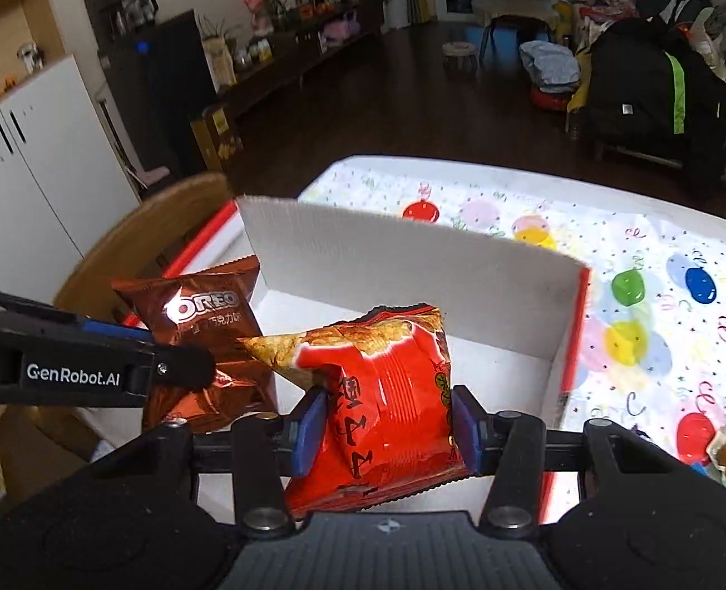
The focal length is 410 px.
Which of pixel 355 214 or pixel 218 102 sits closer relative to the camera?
pixel 355 214

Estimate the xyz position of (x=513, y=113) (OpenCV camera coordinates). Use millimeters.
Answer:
(838, -1033, 2093)

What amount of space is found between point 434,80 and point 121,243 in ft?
8.593

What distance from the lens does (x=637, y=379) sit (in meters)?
0.275

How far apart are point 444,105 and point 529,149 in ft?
2.241

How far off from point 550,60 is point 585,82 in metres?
0.544

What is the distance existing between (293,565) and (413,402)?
8.8 centimetres

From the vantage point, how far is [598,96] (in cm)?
135.8

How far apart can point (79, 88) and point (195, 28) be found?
29.00 inches

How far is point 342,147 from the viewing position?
2.066 meters

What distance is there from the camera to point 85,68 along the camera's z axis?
1.550 meters

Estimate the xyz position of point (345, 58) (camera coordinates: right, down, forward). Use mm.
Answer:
(-179, -2058, 3216)

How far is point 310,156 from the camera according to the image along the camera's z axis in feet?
6.701

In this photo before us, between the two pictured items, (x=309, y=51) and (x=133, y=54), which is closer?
(x=133, y=54)

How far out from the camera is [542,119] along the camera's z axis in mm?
2014

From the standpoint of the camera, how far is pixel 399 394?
0.130 meters

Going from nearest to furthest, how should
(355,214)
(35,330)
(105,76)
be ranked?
1. (35,330)
2. (355,214)
3. (105,76)

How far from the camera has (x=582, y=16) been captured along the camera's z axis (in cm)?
231.4

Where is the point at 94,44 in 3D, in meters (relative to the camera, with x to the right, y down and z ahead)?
(-1.413, -1.282, 1.527)

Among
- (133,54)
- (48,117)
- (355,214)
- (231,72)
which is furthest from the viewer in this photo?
(231,72)

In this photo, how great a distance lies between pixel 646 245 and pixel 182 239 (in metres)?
0.605

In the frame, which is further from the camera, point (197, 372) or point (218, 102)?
point (218, 102)

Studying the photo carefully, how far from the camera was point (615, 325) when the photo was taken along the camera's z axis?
312 mm
